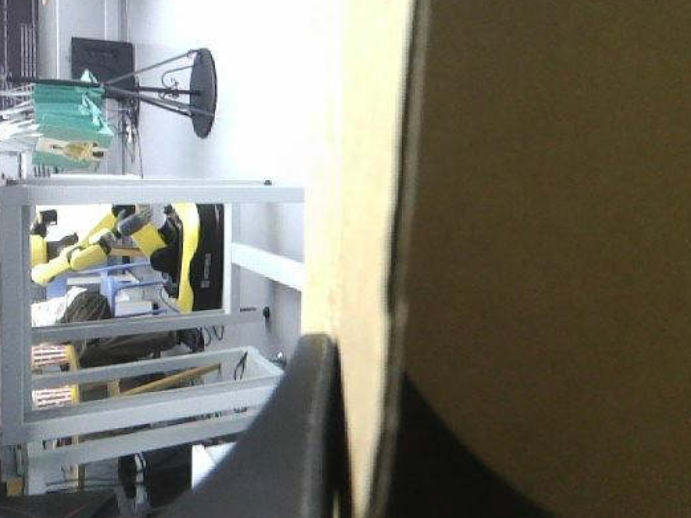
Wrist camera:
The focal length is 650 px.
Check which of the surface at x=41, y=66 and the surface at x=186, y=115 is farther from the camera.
The surface at x=41, y=66
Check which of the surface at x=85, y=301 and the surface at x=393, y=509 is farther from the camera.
The surface at x=85, y=301
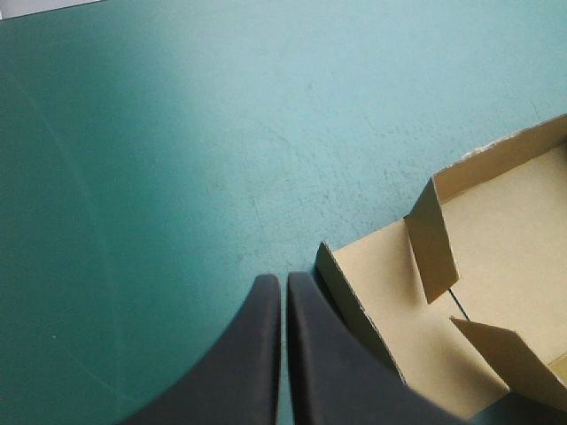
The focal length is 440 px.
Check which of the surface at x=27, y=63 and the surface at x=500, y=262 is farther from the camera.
The surface at x=27, y=63
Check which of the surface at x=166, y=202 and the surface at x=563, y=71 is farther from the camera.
The surface at x=563, y=71
